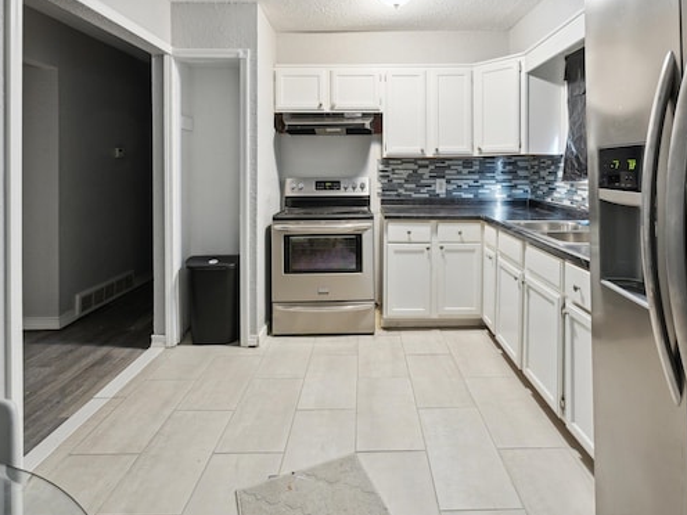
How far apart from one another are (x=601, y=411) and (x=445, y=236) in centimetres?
264

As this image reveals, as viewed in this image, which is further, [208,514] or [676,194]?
[208,514]

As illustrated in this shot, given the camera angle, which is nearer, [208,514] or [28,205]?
[208,514]

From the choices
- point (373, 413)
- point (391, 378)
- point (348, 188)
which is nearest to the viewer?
point (373, 413)

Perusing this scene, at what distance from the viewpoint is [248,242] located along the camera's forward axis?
3772 mm

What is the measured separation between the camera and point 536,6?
145 inches

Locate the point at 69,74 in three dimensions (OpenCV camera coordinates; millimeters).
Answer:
(-2313, -1559, 4408)

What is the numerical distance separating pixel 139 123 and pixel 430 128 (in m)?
3.54

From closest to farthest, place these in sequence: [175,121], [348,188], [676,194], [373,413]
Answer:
[676,194] < [373,413] < [175,121] < [348,188]

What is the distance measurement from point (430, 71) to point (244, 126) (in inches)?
63.2

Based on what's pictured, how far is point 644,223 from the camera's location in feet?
3.32

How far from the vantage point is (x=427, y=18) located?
13.3 feet

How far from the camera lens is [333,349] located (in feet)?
12.1

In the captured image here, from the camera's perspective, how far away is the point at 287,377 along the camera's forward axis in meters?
3.19

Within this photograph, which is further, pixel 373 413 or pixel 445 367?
pixel 445 367

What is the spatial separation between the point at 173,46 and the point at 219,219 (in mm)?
1291

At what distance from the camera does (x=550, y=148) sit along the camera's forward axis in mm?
3750

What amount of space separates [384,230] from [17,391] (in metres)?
2.72

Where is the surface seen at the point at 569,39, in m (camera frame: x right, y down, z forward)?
(1.32, -1.27, 2.87)

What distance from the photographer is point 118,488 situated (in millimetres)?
2037

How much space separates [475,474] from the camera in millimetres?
2044

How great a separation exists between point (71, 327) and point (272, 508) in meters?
3.16

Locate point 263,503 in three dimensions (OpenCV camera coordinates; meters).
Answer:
(-0.29, 0.92, 1.91)
